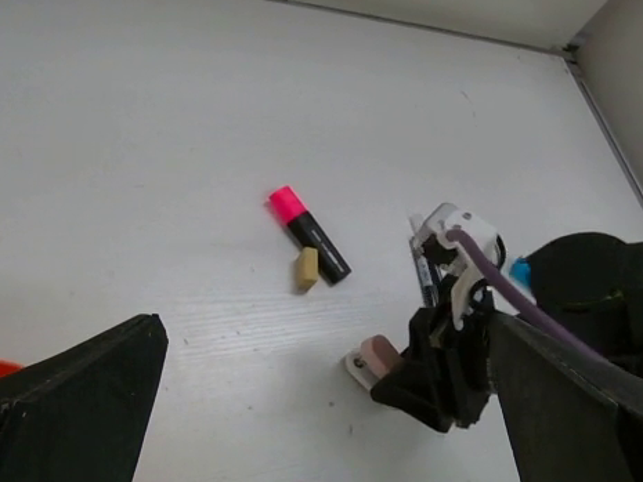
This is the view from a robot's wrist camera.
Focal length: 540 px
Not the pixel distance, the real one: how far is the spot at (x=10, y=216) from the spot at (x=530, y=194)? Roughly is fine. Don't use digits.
fifty-seven centimetres

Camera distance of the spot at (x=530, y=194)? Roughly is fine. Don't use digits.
sixty-nine centimetres

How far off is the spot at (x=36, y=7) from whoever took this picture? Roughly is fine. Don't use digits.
fifty-four centimetres

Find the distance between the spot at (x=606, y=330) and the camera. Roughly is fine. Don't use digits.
twenty-nine centimetres

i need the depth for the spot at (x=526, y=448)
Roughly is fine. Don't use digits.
twelve centimetres

